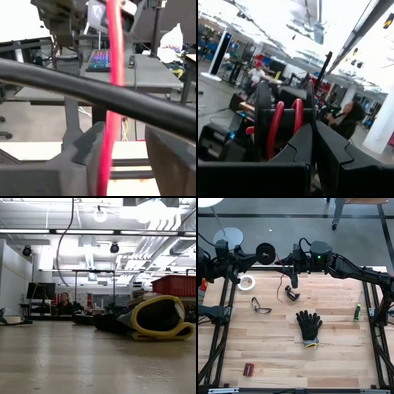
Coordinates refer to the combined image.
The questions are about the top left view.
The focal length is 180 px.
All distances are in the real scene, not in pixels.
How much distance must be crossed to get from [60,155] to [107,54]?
3.547 feet

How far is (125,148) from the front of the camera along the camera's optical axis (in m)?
0.70

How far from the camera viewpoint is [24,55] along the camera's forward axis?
3.07m

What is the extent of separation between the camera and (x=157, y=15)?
3.686ft

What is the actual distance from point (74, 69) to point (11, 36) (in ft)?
8.05

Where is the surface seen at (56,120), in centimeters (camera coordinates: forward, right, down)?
(233.7, -53.9, 29.6)

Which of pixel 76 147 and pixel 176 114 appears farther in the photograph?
pixel 76 147

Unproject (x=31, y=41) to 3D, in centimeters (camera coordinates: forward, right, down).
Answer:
(287.0, -105.9, -90.0)

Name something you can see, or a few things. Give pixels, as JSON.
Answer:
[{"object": "cord", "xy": [114, 71]}]

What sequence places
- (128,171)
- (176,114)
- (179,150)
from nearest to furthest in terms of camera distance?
1. (176,114)
2. (179,150)
3. (128,171)

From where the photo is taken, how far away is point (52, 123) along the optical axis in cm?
226.3

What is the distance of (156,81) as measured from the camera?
79.8cm

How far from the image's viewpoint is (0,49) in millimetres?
2485

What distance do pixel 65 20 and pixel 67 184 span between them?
291 millimetres

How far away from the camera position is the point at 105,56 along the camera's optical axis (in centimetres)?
106.5

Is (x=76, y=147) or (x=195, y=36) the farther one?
(x=195, y=36)

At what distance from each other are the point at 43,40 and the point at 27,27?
1.057 ft

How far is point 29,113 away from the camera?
2509 millimetres
